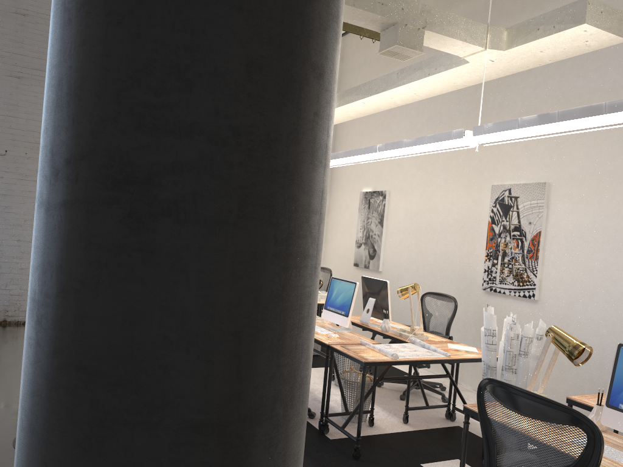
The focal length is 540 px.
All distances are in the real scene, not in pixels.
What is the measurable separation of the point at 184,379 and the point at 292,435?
0.25 meters

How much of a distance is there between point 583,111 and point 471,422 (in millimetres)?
3004

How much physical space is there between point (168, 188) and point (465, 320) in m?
5.97

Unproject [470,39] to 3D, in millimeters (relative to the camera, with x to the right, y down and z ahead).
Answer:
(1166, -1481, 3953)

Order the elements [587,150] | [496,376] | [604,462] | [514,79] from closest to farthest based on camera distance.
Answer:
[604,462] < [496,376] < [587,150] < [514,79]

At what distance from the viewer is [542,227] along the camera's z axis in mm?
5401

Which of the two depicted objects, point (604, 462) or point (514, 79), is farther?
point (514, 79)

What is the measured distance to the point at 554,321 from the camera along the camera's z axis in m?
5.24

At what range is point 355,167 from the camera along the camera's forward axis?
8.79m

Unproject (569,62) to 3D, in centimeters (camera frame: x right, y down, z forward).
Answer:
(253, -176, 531)

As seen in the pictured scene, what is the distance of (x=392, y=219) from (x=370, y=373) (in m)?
2.35

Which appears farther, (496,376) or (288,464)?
(496,376)

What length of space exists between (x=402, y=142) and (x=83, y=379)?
14.3 ft

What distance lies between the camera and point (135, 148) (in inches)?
30.7

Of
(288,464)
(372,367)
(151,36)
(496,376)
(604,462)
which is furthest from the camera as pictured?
(372,367)

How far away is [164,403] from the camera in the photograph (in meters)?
0.79

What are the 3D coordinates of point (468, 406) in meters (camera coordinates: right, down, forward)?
(0.88, 0.92, 3.01)

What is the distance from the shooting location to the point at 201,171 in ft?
2.59

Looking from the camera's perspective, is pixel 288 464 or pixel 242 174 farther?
pixel 288 464

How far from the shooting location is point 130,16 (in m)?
0.78

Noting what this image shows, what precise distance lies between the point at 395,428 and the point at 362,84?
3522 millimetres

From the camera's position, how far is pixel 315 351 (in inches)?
200

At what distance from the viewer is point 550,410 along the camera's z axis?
6.54 ft
